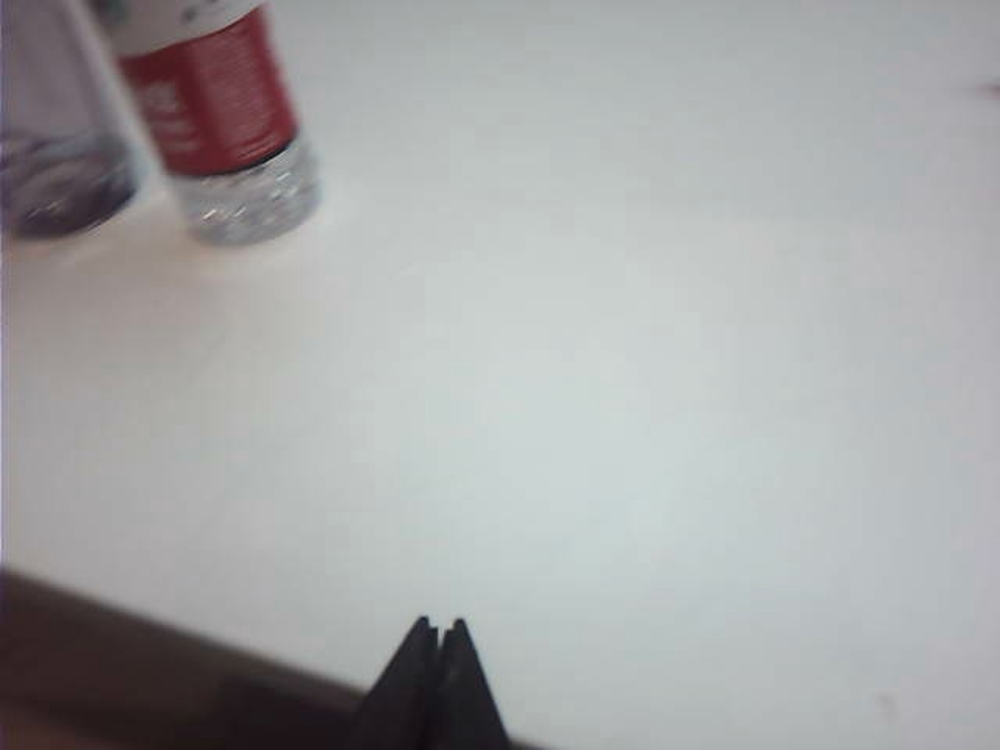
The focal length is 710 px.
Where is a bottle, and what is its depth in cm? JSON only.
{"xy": [196, 58], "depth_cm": 26.3}
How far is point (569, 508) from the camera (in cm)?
20.8
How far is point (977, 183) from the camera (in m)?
0.29
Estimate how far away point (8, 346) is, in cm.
29.2
